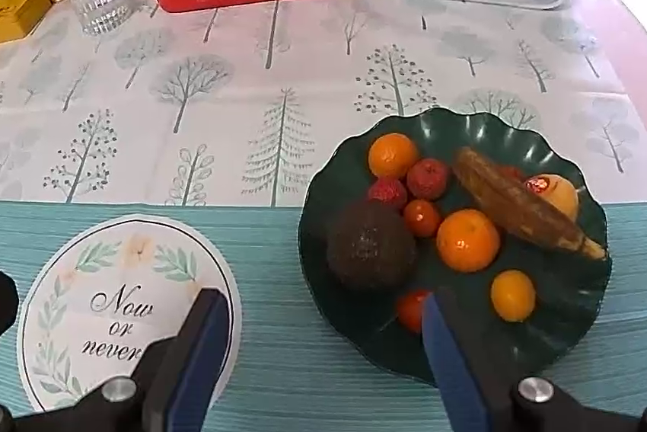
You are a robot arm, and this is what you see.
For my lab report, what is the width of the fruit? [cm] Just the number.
4.6
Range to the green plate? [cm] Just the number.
27.5
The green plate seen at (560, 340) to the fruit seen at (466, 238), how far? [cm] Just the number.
9.9
